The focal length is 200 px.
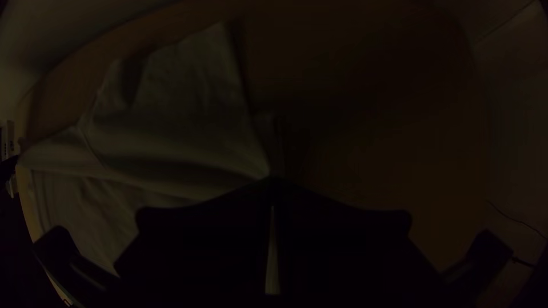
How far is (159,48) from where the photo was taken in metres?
0.136

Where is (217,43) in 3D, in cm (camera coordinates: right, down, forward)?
(-4.4, -8.3, 12.9)

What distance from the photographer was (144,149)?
124 millimetres

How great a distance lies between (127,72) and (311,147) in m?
0.169

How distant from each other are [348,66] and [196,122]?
0.128 meters

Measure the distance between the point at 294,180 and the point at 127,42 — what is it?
22.5 cm

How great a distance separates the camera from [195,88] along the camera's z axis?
0.127 metres

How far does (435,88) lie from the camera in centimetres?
14.3

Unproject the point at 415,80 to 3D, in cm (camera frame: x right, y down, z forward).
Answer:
(13.7, -6.6, 14.3)

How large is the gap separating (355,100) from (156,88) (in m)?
0.159

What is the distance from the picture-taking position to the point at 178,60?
4.93 inches

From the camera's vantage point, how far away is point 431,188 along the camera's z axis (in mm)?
149

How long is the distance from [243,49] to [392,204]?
0.186 m

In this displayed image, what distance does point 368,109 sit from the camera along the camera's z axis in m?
0.145

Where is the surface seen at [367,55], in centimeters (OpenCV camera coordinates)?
(8.3, -8.4, 14.3)

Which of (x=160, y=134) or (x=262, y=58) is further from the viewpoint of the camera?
(x=262, y=58)

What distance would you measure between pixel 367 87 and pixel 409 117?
0.167 ft

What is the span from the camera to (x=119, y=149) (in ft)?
0.405

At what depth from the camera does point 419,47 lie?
14.1 centimetres

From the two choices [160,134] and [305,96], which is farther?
[305,96]
